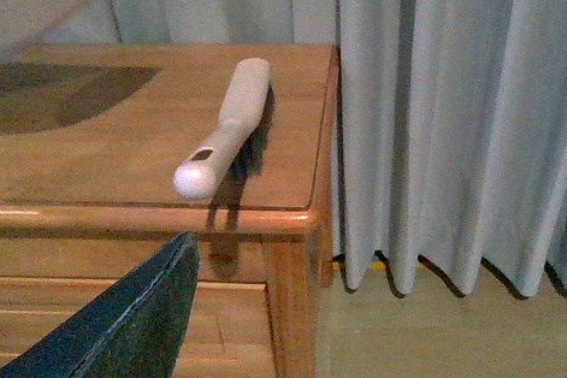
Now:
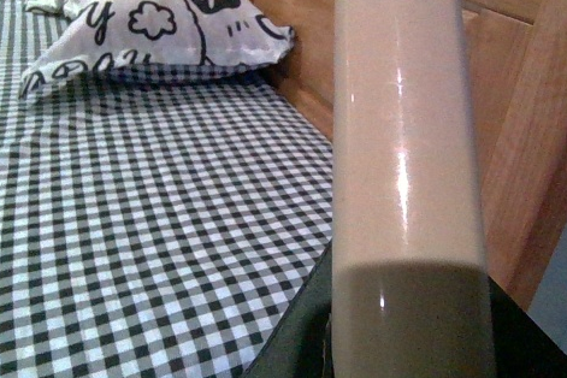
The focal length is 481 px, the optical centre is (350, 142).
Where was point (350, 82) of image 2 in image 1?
moved
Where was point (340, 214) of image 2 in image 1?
moved
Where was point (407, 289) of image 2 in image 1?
moved
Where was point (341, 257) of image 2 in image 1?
moved
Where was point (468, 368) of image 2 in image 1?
on the gripper
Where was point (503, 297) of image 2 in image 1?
on the gripper
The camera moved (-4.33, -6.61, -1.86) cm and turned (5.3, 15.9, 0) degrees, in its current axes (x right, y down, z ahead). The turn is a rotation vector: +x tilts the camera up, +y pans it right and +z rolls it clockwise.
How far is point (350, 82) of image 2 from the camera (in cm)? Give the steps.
In image 1: it moved, so can't triangulate
Depth by eye ~ 8.0 cm
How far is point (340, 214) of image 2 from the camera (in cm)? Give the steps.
In image 1: it moved, so can't triangulate
Depth by eye ~ 7.4 cm
